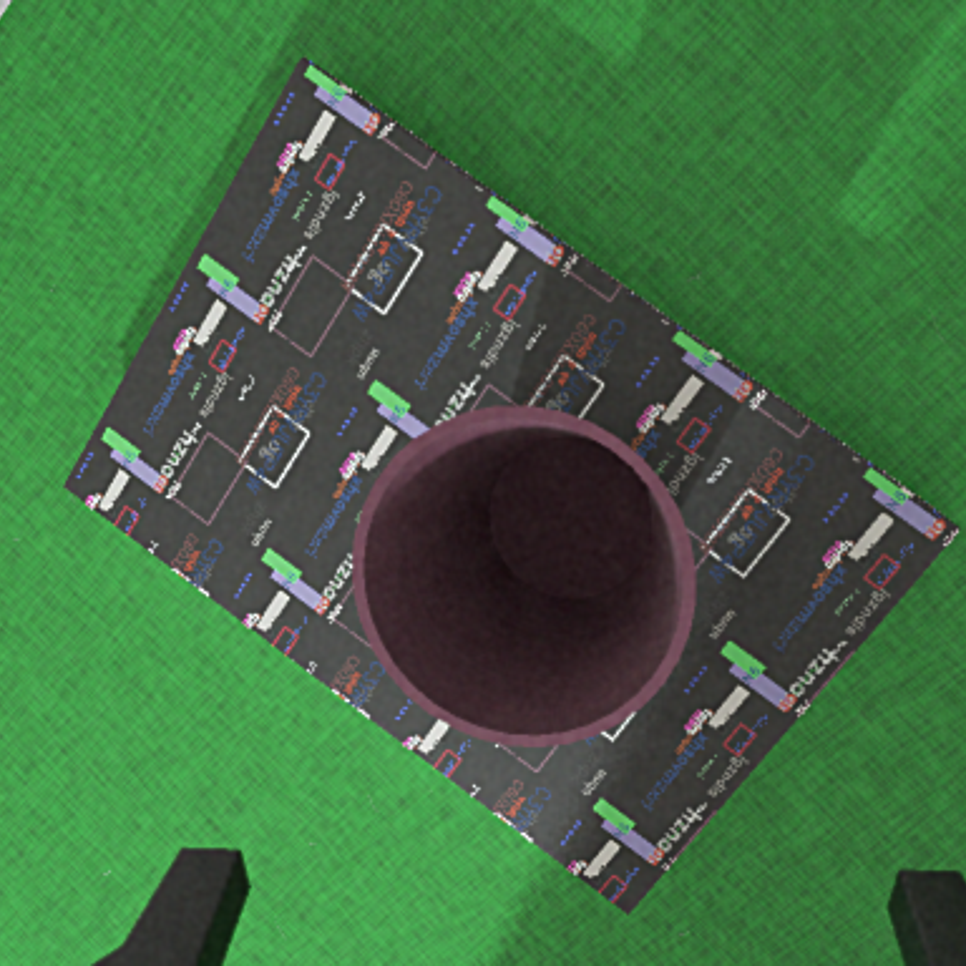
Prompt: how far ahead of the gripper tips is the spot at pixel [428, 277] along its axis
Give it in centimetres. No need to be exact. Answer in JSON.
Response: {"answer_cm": 19}

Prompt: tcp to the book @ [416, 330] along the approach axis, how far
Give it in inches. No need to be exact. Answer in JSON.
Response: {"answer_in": 7}

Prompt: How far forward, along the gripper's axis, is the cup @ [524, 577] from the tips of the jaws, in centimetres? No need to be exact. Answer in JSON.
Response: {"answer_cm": 15}

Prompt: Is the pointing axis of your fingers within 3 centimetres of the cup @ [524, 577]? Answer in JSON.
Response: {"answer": false}

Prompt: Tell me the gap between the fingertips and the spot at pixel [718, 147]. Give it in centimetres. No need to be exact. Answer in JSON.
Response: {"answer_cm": 23}

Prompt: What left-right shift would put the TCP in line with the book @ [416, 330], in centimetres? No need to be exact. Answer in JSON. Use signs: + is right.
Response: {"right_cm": -5}

